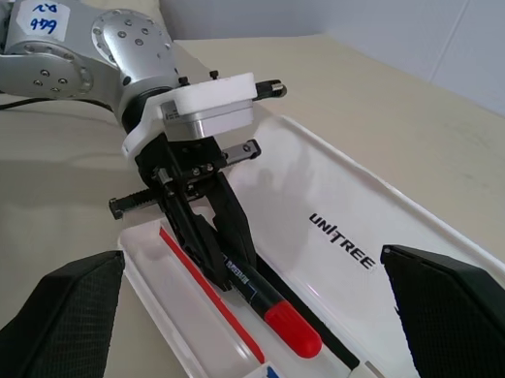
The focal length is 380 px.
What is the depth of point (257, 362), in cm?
23.3
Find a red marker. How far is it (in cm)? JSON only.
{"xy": [274, 310], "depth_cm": 23.6}
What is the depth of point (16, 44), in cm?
22.7
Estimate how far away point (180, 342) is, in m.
0.220
